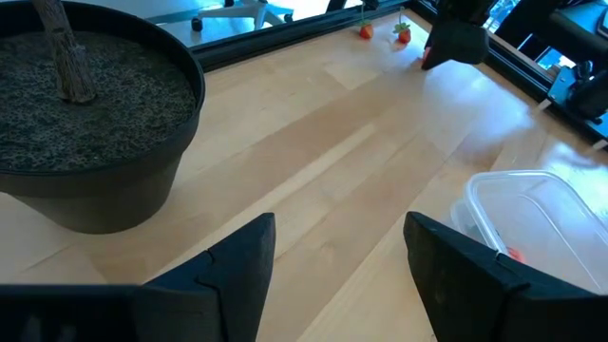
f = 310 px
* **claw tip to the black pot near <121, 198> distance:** 12 cm
